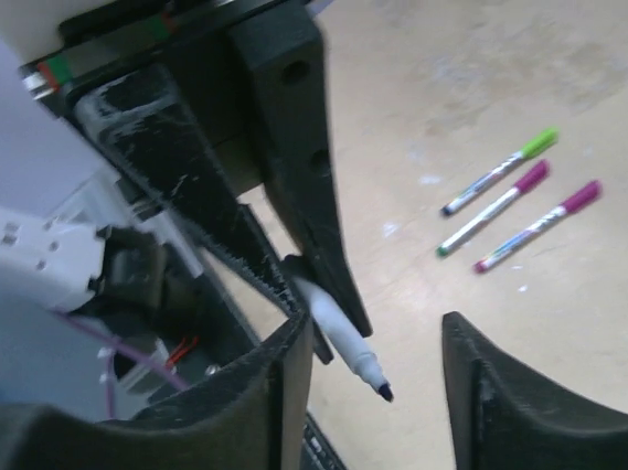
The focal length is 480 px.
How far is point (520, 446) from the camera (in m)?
0.066
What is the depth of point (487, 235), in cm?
47.3
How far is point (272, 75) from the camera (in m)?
0.117
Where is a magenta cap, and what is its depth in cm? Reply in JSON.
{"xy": [588, 192], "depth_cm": 44.7}
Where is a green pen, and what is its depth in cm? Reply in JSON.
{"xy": [546, 138], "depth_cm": 48.2}
